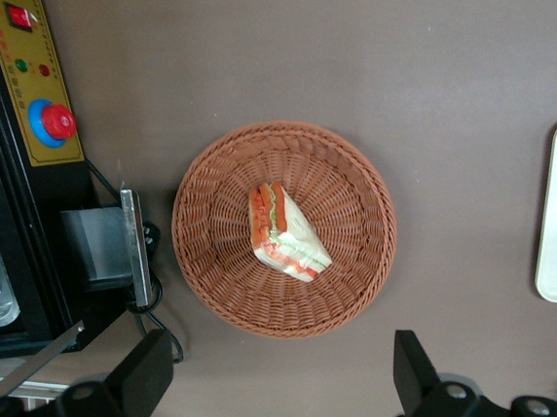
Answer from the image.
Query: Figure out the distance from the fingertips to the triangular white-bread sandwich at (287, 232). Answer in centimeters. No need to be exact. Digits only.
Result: 25
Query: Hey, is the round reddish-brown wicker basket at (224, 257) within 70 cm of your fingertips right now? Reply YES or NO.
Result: YES.
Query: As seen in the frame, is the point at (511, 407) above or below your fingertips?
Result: Below.
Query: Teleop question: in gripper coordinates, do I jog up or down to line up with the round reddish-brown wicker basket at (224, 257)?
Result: down
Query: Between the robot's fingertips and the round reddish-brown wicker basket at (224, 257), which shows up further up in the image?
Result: The round reddish-brown wicker basket at (224, 257).
